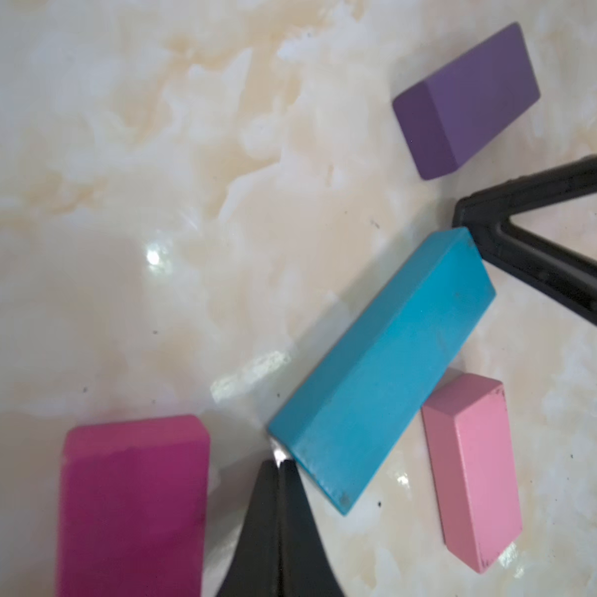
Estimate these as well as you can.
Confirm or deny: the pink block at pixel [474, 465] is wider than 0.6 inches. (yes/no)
yes
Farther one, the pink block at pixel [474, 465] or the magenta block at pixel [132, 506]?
the pink block
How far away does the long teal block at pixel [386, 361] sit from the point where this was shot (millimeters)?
96 millimeters
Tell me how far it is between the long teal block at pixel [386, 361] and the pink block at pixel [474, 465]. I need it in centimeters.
6 centimeters
